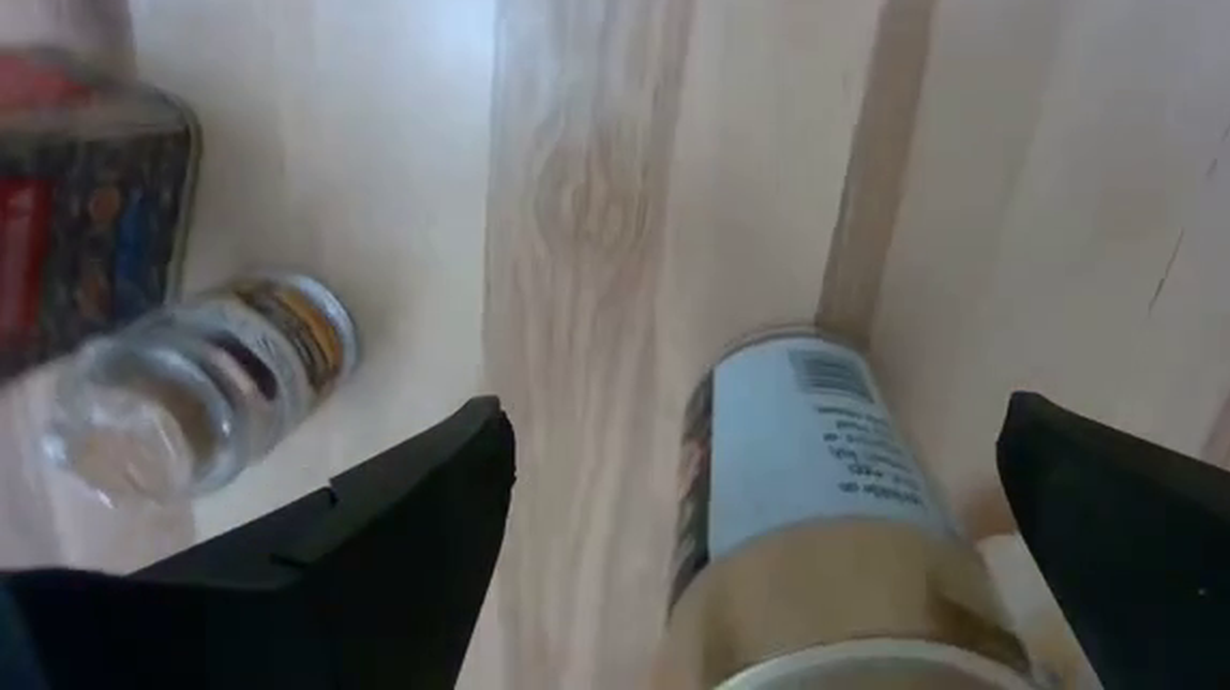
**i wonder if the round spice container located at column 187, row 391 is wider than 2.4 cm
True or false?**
True

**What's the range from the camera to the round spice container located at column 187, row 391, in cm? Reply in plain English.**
15.3 cm.

